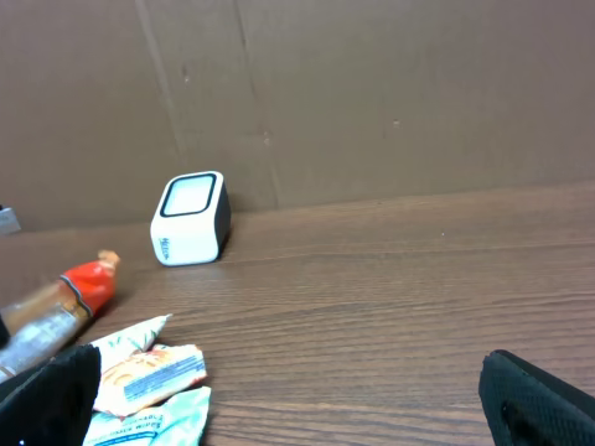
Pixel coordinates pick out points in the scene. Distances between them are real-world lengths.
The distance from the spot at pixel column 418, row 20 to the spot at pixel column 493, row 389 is 53.3 cm.
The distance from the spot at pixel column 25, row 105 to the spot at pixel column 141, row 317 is 47.2 cm.
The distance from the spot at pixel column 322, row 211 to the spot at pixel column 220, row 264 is 18.8 cm.
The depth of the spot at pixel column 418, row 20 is 51.7 cm.
